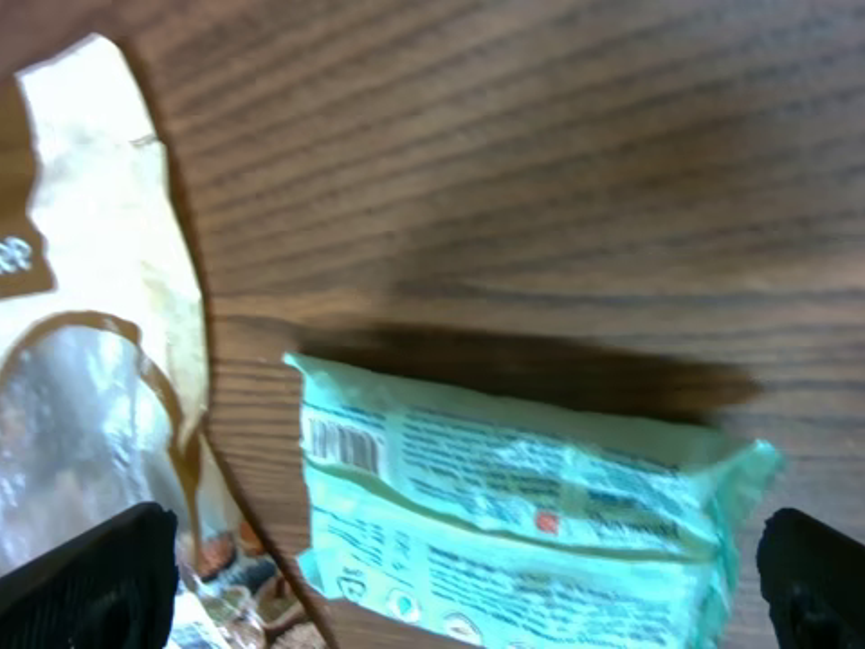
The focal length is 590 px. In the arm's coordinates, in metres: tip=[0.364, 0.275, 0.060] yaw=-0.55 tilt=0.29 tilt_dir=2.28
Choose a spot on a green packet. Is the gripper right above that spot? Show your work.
Green packet: pixel (525, 521)
Spot straight below the gripper: (542, 394)
Offset right in the picture ≈ -0.001 m
Offset up in the picture ≈ -0.029 m
Picture right, in the arm's axes = (cos(yaw), sin(yaw)) = (cos(-0.55), sin(-0.55)) = (0.853, -0.523)
Picture up, in the arm's axes = (-sin(yaw), cos(yaw)) = (0.523, 0.853)
Move = offset right × picture right + offset up × picture up = -0.001 × (0.853, -0.523) + (-0.029) × (0.523, 0.853) = (-0.016, -0.024) m
Target = tip + move = (0.364, 0.275) + (-0.016, -0.024) = (0.348, 0.251) m
Distance to move = √((-0.016)² + (-0.024)²) = 0.029 m
Lined up (within 0.02 m)? 0.029 ≥ 0.02, so no
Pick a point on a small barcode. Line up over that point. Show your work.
Small barcode: pixel (345, 444)
Spot straight below the gripper: (542, 394)
Offset right in the picture ≈ -0.054 m
Offset up in the picture ≈ -0.021 m
Picture right, in the arm's axes = (cos(yaw), sin(yaw)) = (cos(-0.55), sin(-0.55)) = (0.853, -0.523)
Picture up, in the arm's axes = (-sin(yaw), cos(yaw)) = (0.523, 0.853)
Move = offset right × picture right + offset up × picture up = -0.054 × (0.853, -0.523) + (-0.021) × (0.523, 0.853) = (-0.057, 0.010) m
Target = tip + move = (0.364, 0.275) + (-0.057, 0.010) = (0.307, 0.285) m
Distance to move = √((-0.057)² + 0.010²) = 0.058 m
Already lined up (within 0.02 m)? 0.058 ≥ 0.02, so no
